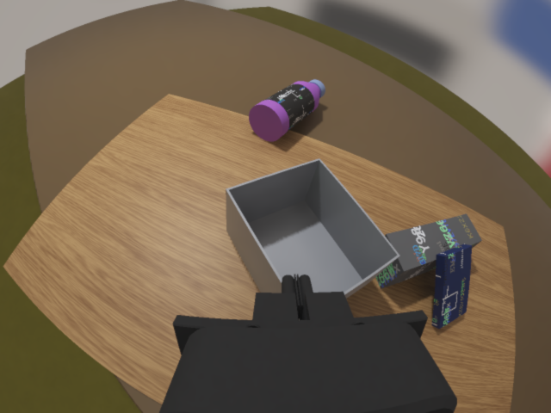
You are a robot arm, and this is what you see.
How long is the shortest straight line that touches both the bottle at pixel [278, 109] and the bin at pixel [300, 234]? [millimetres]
around 80 millimetres

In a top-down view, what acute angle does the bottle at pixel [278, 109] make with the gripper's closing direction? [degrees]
around 56°

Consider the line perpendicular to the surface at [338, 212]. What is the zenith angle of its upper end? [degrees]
around 90°

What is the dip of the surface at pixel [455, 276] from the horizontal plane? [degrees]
around 38°

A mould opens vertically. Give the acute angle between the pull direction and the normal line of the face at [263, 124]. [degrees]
around 90°

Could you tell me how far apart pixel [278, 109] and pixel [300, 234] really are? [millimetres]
around 141 millimetres

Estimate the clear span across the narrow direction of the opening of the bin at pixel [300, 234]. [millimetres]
around 83 millimetres

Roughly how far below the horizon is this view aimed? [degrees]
around 53°

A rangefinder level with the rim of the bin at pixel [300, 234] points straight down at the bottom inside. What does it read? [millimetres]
around 57 millimetres

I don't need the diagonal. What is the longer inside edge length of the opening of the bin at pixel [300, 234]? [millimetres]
around 102 millimetres

